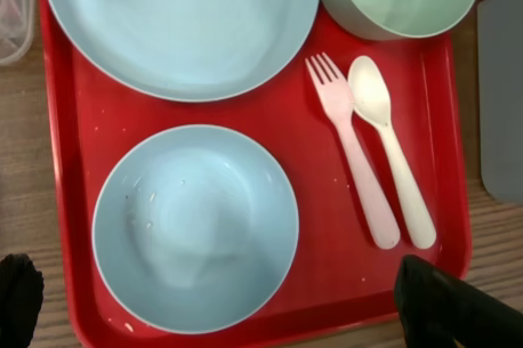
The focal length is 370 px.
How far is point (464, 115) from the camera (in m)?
0.313
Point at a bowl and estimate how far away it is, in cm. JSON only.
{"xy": [196, 227], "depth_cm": 25.5}
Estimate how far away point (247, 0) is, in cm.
27.1
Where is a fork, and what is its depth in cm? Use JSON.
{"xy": [328, 79], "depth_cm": 27.7}
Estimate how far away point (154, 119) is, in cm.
25.5
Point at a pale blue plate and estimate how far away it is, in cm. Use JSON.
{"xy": [186, 10], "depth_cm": 26.1}
